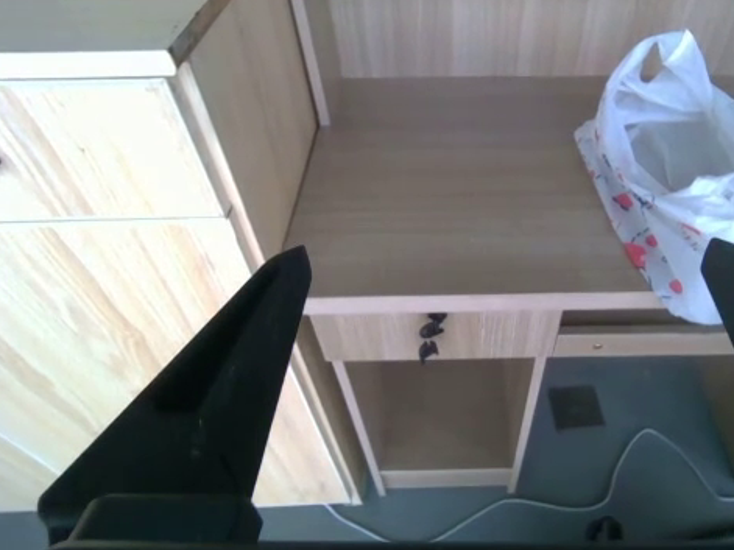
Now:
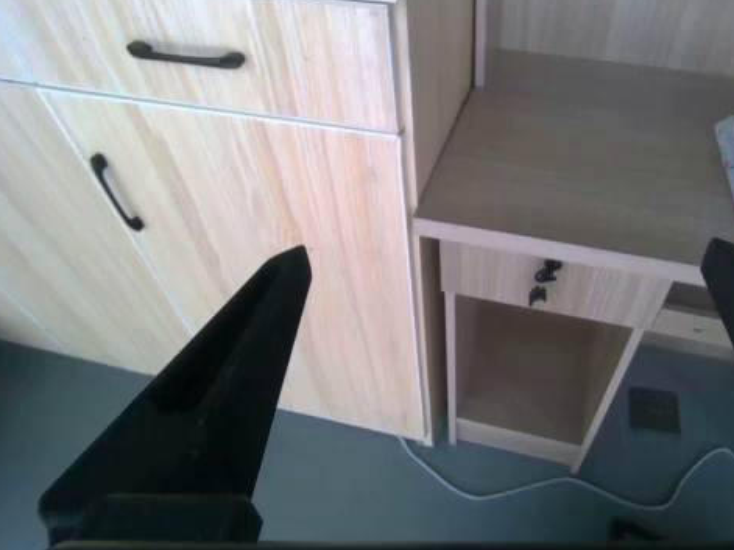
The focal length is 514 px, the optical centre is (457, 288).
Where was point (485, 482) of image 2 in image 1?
[424, 527]
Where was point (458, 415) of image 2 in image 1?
[381, 468]
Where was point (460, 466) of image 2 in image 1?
[396, 517]
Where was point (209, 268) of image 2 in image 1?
[39, 391]
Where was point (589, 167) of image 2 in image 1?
[457, 199]
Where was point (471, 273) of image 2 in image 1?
[352, 340]
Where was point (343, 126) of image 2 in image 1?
[156, 218]
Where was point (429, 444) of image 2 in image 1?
[357, 503]
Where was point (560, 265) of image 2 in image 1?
[444, 316]
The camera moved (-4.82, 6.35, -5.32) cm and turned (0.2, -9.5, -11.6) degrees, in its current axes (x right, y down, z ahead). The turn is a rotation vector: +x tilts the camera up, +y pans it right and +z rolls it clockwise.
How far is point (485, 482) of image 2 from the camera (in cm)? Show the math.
In image 1: (424, 527)
Lens distortion: small
Corrected for the turn = (424, 527) rotated by (-0.2, 9.5, 11.6) degrees = (461, 525)
Parallax in y = 525 - 482 = 43 px
Pixels from centre = 525 - 288 = 237 px
Depth = (focal length × move down - pixels from centre × move ahead) / parallax = (514 × 6.35 - 237 × (-5.32)) / 43 = (3263.9 - (-1260.84)) / 43 = 4524.74 / 43 = 105.2 cm
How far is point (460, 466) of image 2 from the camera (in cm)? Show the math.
In image 1: (396, 517)
Lens distortion: small
Corrected for the turn = (396, 517) rotated by (-0.2, 9.5, 11.6) degrees = (436, 508)
Parallax in y = 508 - 466 = 42 px
Pixels from centre = 508 - 288 = 220 px
Depth = (focal length × move down - pixels from centre × move ahead) / parallax = (514 × 6.35 - 220 × (-5.32)) / 42 = (3263.9 - (-1170.4)) / 42 = 4434.3 / 42 = 105.6 cm
